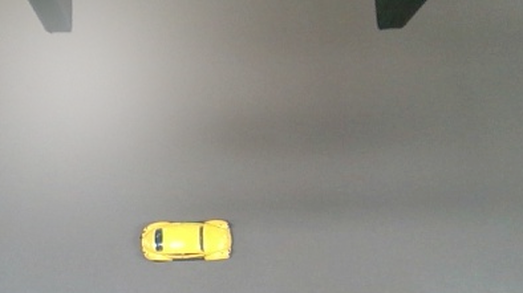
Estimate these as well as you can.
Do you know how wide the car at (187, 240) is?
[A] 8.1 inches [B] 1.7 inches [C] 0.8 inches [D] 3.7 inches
B
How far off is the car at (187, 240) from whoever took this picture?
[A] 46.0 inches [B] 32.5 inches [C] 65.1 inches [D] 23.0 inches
D
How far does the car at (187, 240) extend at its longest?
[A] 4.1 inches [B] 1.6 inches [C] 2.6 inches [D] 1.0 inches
A
